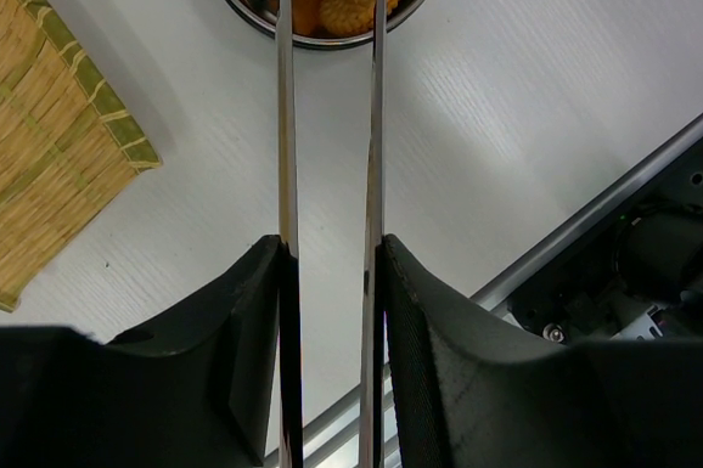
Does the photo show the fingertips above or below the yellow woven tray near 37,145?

Below.

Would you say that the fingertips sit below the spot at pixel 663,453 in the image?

No.

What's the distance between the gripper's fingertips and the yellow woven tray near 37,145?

About 19.7 centimeters.

